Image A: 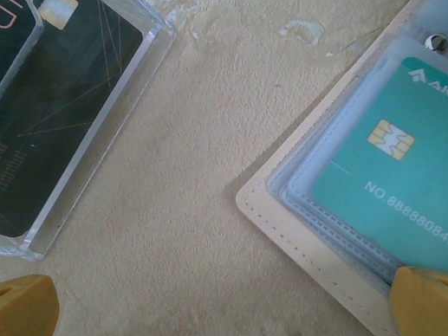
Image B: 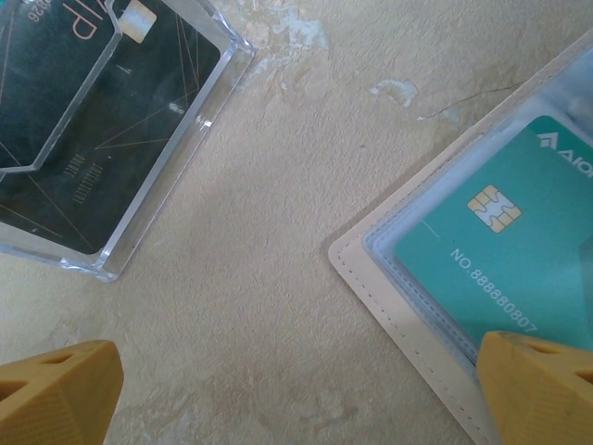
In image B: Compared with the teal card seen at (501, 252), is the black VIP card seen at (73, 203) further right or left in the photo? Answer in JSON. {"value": "left"}
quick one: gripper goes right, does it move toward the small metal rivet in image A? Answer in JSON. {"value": true}
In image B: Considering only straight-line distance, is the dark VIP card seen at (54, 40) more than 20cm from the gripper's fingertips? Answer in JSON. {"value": false}
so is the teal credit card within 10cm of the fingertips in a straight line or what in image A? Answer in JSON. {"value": true}
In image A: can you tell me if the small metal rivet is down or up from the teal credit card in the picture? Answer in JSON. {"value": "up"}
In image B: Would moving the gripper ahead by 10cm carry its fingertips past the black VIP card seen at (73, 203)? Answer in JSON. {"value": true}
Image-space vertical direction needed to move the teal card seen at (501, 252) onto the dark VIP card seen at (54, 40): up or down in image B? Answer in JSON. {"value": "up"}
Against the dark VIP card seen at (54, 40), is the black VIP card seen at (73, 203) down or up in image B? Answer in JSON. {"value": "down"}
